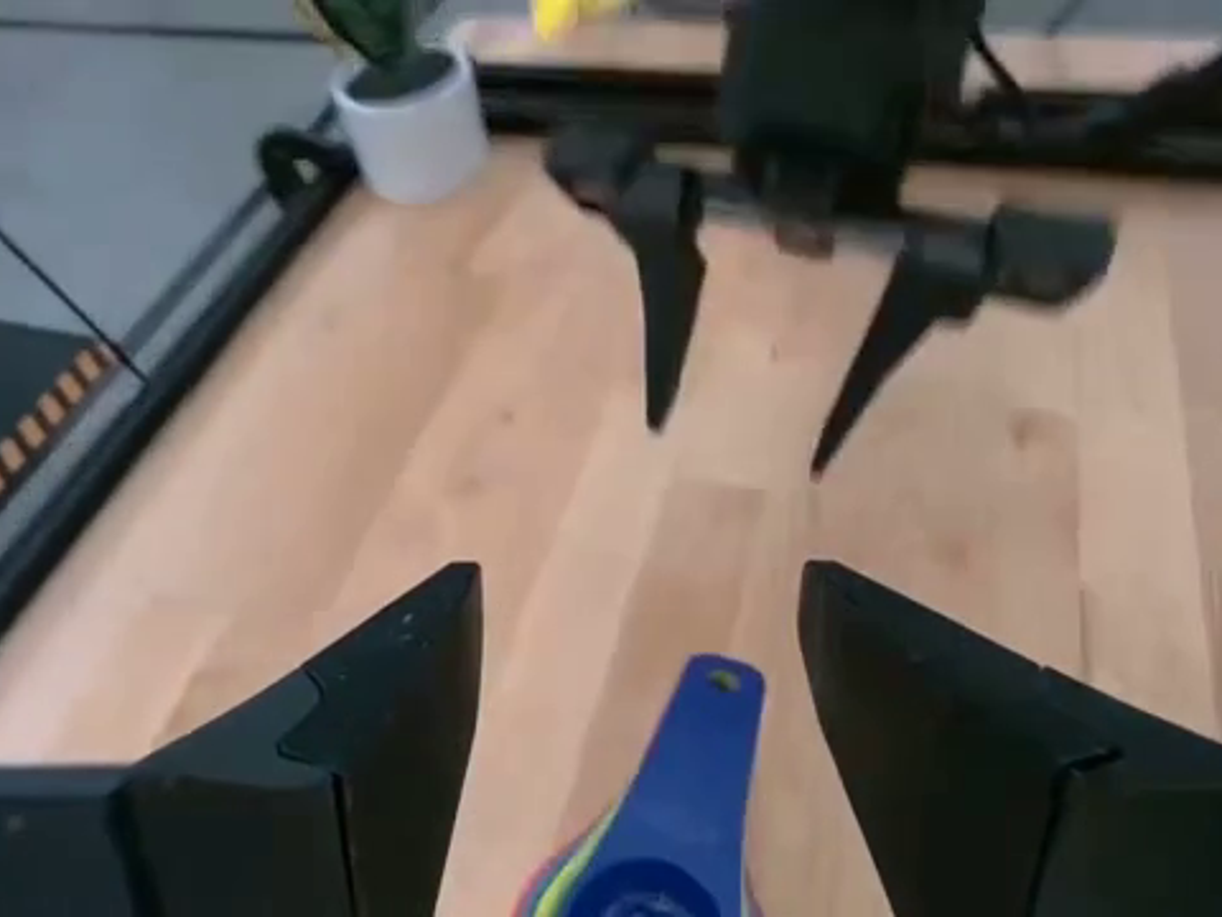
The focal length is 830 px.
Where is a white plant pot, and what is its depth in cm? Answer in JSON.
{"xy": [418, 138], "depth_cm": 56.9}
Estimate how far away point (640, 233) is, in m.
0.281
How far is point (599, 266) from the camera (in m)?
0.537
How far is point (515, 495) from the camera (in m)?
0.433
